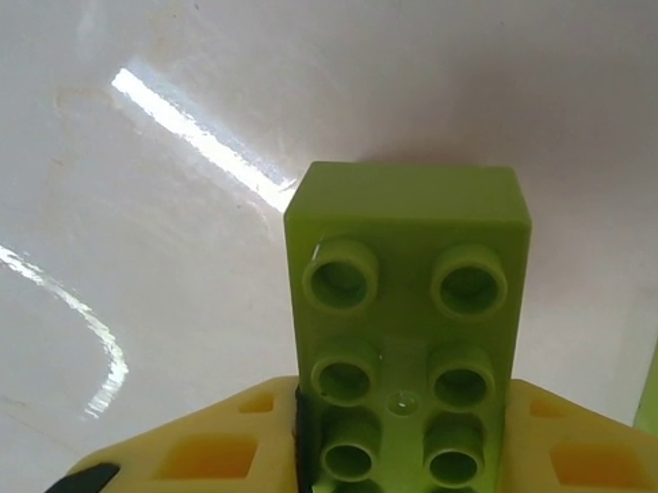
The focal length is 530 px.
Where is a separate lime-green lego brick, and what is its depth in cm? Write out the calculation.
Position in the image: (406, 256)
Opposite edges: (298, 350), (512, 356)
Apparent span = sqrt((512 - 298)^2 + (356 - 350)^2) = 214 px
True span ≈ 3.2 cm
Depth = focal length * true span / apparent span = 530 * 3.2 / 214 = 7.9 cm
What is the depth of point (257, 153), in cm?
12.5
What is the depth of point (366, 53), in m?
0.11
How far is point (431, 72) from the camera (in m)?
0.12
